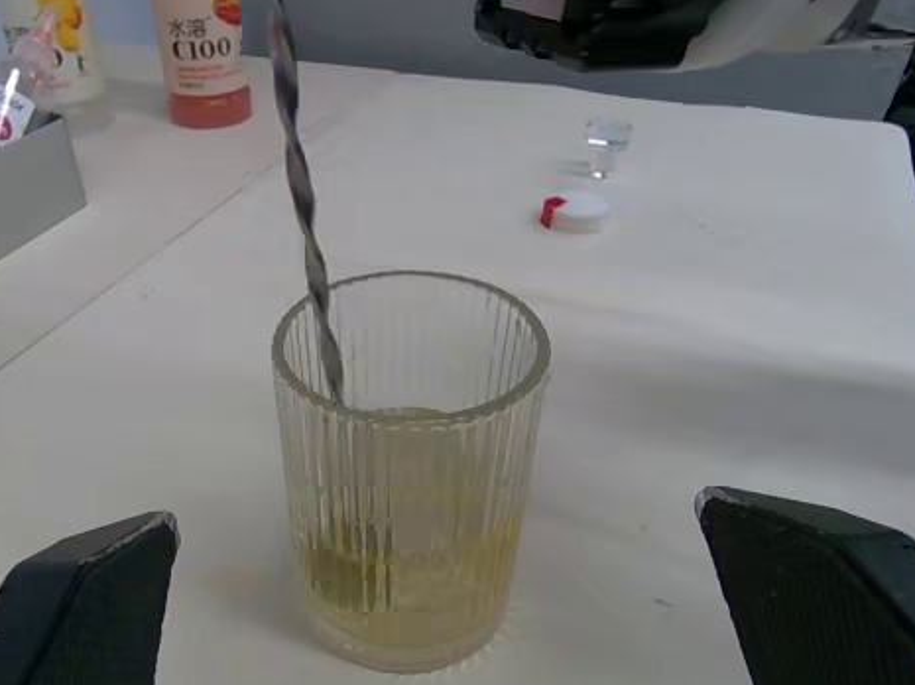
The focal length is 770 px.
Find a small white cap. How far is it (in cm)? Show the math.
Pixel: (575, 213)
Opposite edges: (542, 211), (609, 211)
Size in the image = 609 - 542 = 67 px
Physical size: about 3.8 cm
Distance = focal length * physical size / size in the image = 770 * 3.8 / 67 = 43.7 cm
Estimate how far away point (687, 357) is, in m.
0.341
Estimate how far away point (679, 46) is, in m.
0.163
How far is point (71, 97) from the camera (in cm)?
53.8
